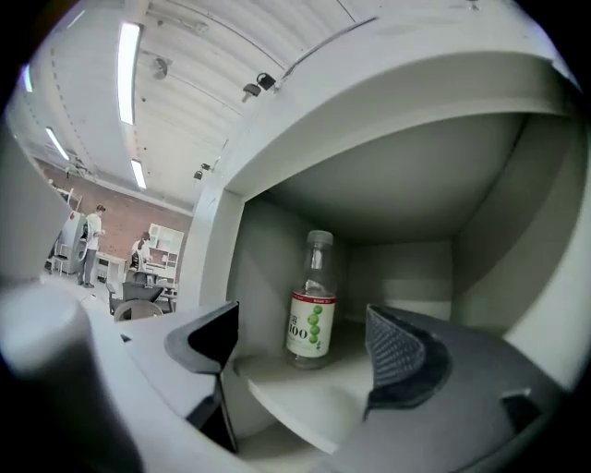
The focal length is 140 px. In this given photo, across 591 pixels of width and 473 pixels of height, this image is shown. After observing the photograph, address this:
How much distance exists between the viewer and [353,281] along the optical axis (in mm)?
409

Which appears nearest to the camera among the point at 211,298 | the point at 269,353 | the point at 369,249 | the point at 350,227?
the point at 211,298

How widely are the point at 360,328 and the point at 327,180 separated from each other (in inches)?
15.00

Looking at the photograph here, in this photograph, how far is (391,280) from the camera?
33.4cm

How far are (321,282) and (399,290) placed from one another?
0.936ft

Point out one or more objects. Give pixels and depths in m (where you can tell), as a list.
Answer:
- shelf [305,401]
- bottle [312,301]: 0.168 m

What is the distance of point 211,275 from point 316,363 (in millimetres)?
178

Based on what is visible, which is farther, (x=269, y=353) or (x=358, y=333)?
(x=358, y=333)

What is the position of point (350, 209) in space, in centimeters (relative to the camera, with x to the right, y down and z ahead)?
(8.1, -4.3, 20.6)

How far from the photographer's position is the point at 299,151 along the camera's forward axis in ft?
0.250

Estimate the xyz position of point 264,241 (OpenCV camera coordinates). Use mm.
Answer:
(-48, 6, 199)

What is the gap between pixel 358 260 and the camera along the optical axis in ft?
1.353

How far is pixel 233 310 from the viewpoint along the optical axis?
9.3 centimetres

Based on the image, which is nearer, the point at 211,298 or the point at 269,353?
the point at 211,298

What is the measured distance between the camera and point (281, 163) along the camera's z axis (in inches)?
3.47

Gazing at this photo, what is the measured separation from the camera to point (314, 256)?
0.198 m

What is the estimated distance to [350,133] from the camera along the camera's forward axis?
0.057m

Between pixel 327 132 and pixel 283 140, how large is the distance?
2.7cm
